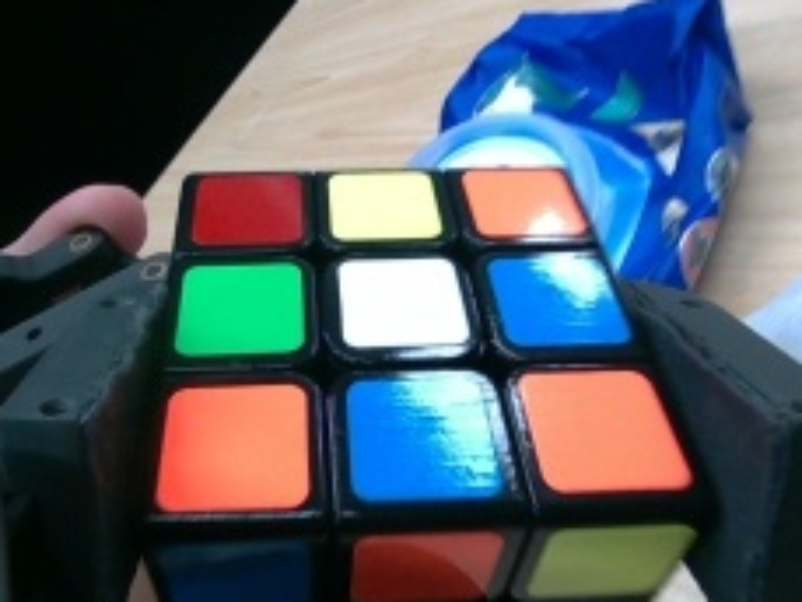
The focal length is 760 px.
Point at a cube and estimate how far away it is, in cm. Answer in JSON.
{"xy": [397, 337], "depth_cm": 9.1}
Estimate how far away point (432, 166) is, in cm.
27.1
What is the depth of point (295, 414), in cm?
8.4
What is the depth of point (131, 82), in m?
1.108
